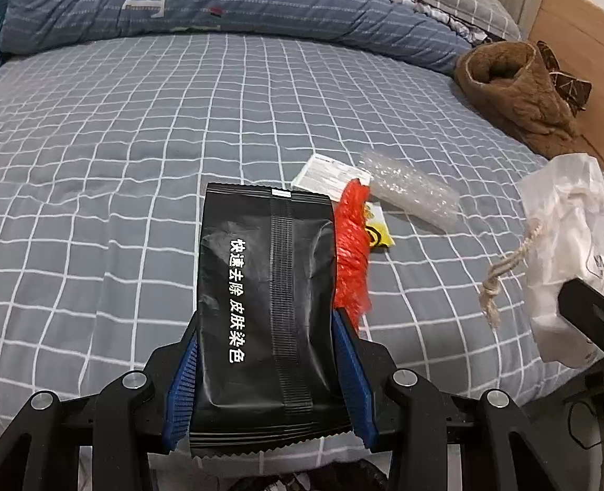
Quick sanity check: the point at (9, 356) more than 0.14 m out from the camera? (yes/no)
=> yes
